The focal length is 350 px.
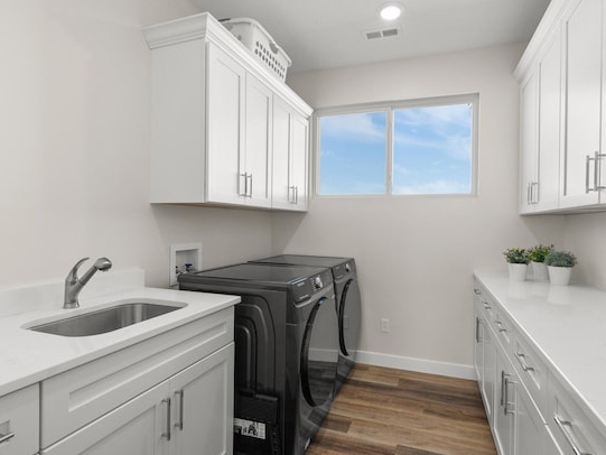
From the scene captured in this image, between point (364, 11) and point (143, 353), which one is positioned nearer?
point (143, 353)

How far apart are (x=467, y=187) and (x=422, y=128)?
2.11 feet

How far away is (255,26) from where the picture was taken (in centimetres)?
221

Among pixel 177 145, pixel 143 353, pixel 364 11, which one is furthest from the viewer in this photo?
pixel 364 11

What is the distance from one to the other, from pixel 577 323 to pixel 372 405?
1.50 metres

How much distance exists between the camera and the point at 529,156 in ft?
7.65

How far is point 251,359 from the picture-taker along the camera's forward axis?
1.76 m

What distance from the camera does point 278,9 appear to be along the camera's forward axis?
7.69 ft

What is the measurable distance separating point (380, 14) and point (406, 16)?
19cm

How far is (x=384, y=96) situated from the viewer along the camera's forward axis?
3.02 m

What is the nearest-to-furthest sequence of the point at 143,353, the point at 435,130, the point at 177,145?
the point at 143,353 → the point at 177,145 → the point at 435,130

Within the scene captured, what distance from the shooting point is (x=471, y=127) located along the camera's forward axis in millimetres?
2881

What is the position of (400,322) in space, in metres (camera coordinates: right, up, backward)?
(0.83, -0.80, -2.97)

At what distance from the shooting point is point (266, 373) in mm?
1729

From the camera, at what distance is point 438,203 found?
2.87 meters

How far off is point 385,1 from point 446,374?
275 centimetres

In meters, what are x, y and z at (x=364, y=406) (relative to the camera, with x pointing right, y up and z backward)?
(0.42, -1.20, -2.37)

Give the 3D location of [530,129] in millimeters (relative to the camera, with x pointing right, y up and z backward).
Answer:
(1529, 658, -2307)

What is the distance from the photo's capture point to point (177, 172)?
1945 millimetres

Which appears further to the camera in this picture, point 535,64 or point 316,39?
point 316,39

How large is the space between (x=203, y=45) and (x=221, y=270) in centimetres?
128

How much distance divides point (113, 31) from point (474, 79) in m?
2.50
